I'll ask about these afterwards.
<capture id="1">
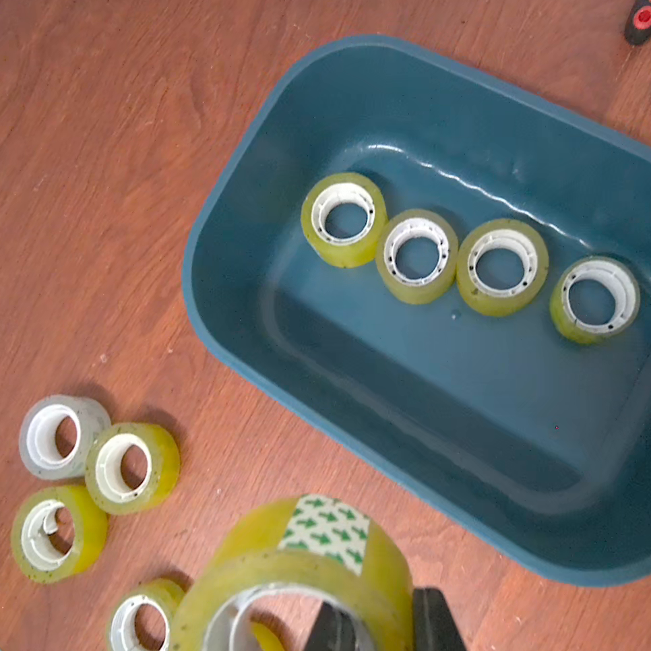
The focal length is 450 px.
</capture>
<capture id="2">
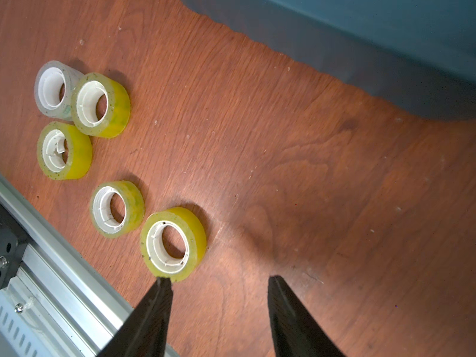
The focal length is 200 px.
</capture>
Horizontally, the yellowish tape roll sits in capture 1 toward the left.
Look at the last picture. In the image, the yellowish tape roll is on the left.
